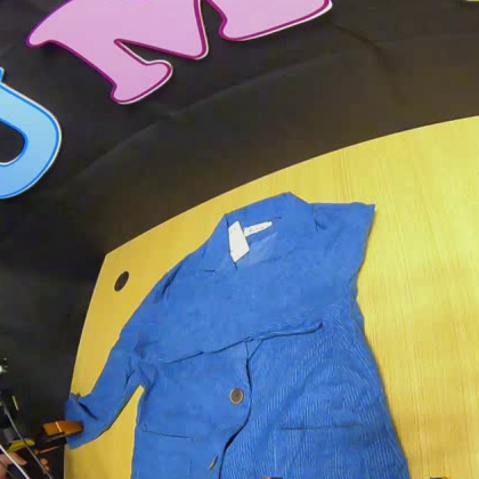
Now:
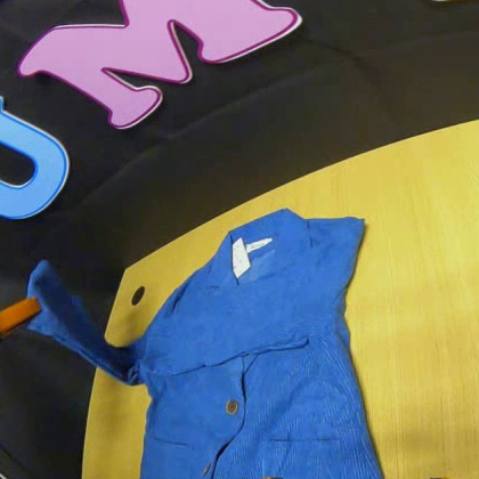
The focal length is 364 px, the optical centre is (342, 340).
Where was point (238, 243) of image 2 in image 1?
[235, 226]
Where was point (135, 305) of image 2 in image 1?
[118, 290]
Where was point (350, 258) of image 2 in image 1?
[361, 242]
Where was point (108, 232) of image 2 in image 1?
[95, 214]
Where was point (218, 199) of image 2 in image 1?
[214, 181]
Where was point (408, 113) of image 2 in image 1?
[416, 104]
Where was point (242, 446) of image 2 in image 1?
[252, 436]
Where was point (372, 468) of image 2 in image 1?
[396, 453]
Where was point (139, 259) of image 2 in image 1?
[123, 243]
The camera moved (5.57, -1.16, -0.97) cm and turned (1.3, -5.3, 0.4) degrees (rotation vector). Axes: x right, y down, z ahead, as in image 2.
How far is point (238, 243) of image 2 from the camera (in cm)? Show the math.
Same point in image 1: (235, 226)
Lens distortion: too large to triangulate
Estimated depth ≈ 62.7 cm
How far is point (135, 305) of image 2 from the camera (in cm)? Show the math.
Same point in image 1: (118, 290)
Lens distortion: too large to triangulate
Estimated depth ≈ 76.7 cm
